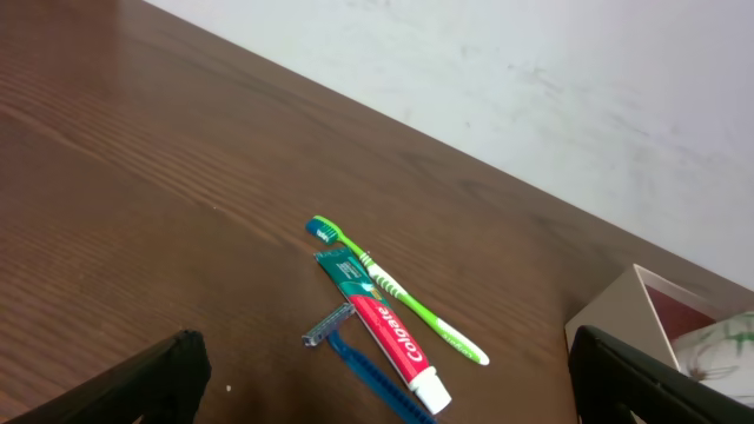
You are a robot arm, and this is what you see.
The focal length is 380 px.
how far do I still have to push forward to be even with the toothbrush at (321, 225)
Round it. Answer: About 0.22m.
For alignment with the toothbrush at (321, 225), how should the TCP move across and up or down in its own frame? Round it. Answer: 0.05m to the left; 0.08m down.
